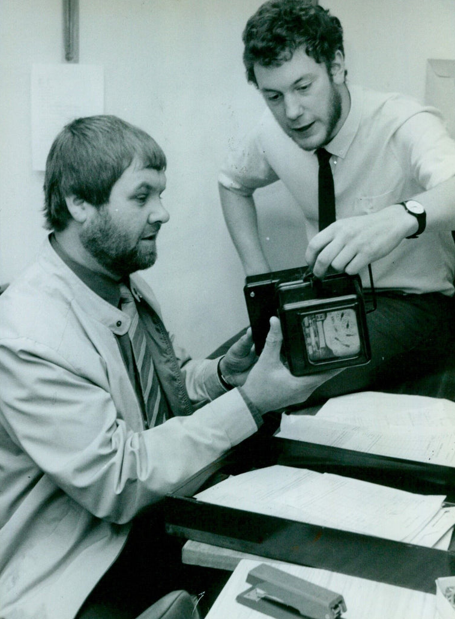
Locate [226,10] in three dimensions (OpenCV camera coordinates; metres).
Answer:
(0.00, -0.65, 1.40)

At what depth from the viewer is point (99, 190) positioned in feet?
4.46

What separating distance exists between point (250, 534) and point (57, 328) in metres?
0.56

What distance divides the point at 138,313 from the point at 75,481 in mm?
388

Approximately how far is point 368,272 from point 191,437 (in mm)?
553

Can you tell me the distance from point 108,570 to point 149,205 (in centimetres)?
77

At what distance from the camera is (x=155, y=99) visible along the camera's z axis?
54.6 inches

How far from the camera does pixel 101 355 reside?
4.44 feet

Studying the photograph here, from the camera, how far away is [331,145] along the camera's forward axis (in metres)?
1.47

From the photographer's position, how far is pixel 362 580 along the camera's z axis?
1.19 meters

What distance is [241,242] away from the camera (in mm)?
1463

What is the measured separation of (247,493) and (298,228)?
0.60 metres

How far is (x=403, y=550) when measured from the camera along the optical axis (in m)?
1.15

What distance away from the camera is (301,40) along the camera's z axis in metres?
1.41

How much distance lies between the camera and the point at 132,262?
142 cm

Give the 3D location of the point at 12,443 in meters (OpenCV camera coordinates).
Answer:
(-0.45, 0.28, 1.34)

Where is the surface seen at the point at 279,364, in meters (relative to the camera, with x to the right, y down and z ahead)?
(0.12, 0.12, 1.42)

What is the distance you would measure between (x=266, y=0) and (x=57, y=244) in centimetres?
70
